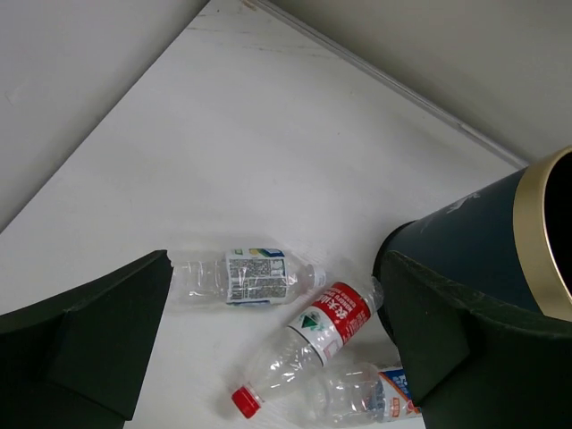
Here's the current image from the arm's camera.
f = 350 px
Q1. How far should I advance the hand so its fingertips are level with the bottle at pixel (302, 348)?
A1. ~5.9cm

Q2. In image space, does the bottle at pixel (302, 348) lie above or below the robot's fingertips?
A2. below

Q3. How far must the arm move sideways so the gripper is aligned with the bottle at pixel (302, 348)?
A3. 2.2cm right

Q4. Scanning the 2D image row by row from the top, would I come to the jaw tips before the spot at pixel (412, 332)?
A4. yes

